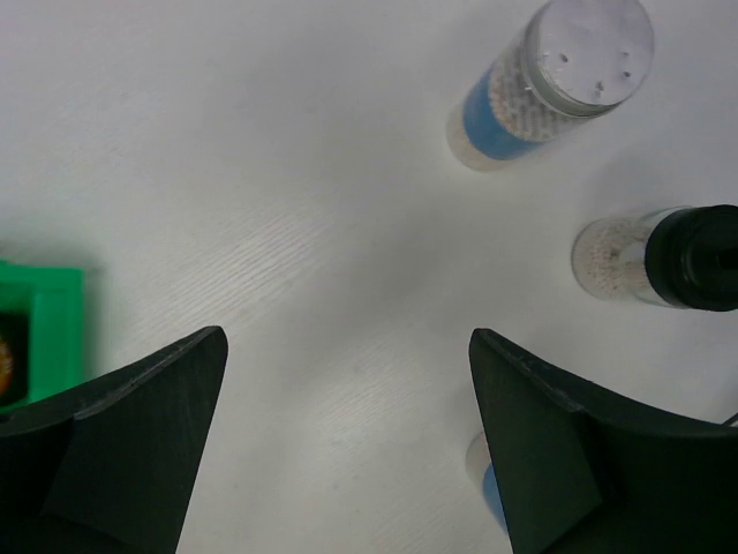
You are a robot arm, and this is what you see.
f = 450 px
- Estimate how far the black-capped bottle located at (663,256) sits to the left or right of the gripper tips. In cm, please. No need to be exact. Spell it out.
- eighteen centimetres right
- which way to nudge the arm for the silver-capped bottle located at (542,87), left or right
- right
- Looking at this photo, what's the depth of the black-capped bottle located at (663,256), in cm? No need to be exact. Spell it out.
- twenty-six centimetres
